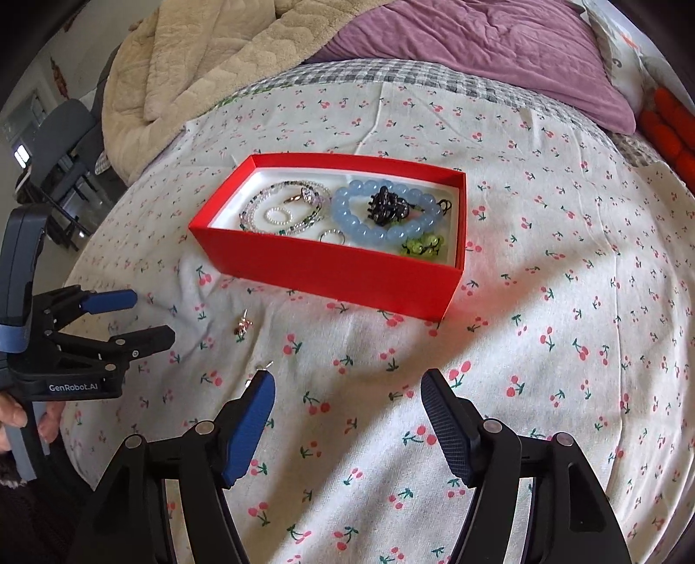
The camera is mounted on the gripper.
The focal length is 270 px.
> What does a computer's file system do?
It organizes how files are stored, named and found on a storage device.
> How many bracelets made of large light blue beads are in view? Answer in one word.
One
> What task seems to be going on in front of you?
Small pieces of jewelry seem to be getting sorted or put away on a bed.
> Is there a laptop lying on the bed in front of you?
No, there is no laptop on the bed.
> I need to know: is the spot at pixel x=366, y=143 nearer the camera than the red box near x=330, y=269 is? (Y/N)
N.
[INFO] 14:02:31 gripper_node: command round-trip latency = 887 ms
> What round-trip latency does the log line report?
887 ms
